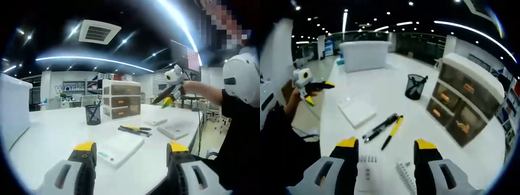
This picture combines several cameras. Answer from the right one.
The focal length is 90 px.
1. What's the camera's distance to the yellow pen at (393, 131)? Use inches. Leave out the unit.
9.6
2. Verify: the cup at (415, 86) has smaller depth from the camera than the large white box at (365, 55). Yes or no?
Yes
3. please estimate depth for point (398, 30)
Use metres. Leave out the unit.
4.144
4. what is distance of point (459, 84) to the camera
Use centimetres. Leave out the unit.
17.6
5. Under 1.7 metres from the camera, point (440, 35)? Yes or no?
No
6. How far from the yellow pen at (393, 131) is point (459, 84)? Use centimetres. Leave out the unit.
23.7
